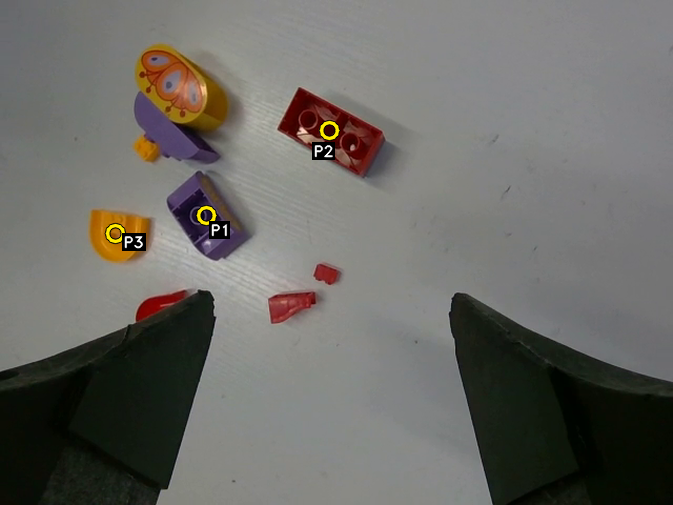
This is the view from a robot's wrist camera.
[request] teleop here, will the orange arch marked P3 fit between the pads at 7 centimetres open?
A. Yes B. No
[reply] A
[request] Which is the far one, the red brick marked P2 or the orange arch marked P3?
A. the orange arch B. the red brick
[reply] A
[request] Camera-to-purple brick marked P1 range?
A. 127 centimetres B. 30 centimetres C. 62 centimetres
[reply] B
